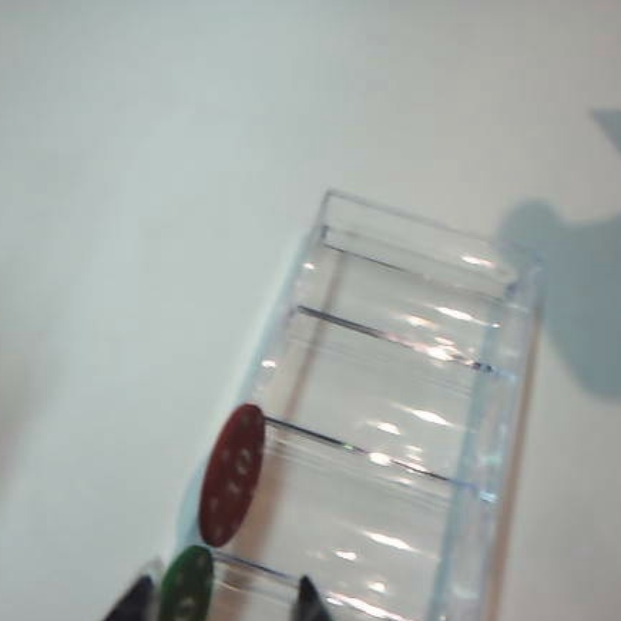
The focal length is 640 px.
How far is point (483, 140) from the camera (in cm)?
27.2
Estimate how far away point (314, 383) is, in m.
0.210
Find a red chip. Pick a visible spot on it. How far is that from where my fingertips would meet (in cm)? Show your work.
Where the fingertips would meet: at (223, 602), depth: about 9.5 cm
Red chip: at (235, 463), depth: about 16.7 cm
Forward = object depth - fingertip depth = 16.7 - 9.5 = 7.2 cm
Right of the fingertips: about -0.4 cm
Down from the fingertips: about -0.7 cm
Straight-line distance = sqrt(forward^2 + right^2 + down^2) = sqrt(7.2^2 + (-0.4)^2 + (-0.7)^2) = 7.2 cm
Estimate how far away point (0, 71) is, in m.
0.268
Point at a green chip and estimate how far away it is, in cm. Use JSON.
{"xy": [187, 577], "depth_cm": 15.1}
